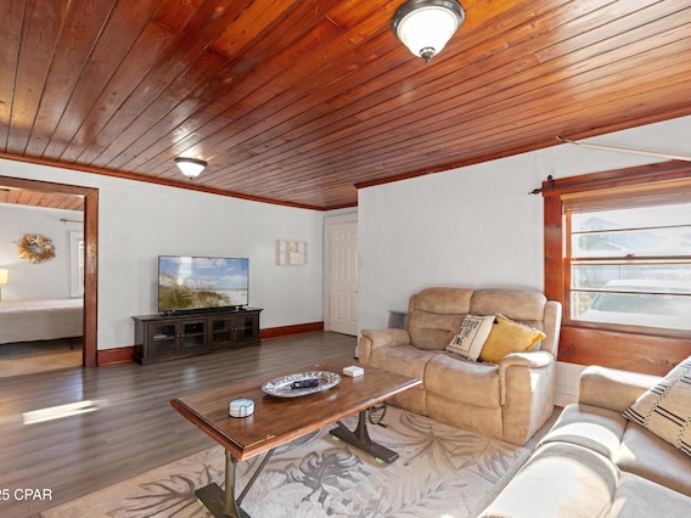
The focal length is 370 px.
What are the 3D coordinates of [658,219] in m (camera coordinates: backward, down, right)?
(-2.83, -0.31, 2.45)

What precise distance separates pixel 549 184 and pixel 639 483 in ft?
8.55

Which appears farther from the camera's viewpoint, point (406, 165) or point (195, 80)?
point (406, 165)

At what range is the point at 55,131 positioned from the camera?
3.25 m

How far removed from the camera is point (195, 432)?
2763 mm

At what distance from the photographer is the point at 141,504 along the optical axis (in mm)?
1944

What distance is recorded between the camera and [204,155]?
3788 mm

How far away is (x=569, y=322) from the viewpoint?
3.20 m

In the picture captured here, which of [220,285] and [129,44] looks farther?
[220,285]

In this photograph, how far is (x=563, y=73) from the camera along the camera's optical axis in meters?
2.09

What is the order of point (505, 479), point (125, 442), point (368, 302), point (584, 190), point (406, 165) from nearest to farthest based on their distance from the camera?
1. point (505, 479)
2. point (125, 442)
3. point (584, 190)
4. point (406, 165)
5. point (368, 302)

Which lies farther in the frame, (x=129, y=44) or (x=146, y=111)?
(x=146, y=111)

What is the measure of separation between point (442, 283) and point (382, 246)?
1001 mm

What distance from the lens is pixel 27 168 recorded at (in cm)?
420

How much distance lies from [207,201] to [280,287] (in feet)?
6.18

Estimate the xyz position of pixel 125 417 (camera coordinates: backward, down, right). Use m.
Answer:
(-3.03, 1.28, -1.77)

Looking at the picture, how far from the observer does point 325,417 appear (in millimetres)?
1817

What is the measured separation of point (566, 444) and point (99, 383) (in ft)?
13.8

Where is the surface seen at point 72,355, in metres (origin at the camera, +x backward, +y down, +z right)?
(-5.11, 1.31, -3.69)

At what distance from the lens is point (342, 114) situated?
8.97 ft

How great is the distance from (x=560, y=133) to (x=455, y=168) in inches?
44.0

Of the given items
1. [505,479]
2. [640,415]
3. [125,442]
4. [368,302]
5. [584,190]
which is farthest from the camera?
[368,302]

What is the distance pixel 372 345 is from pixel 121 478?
202 centimetres
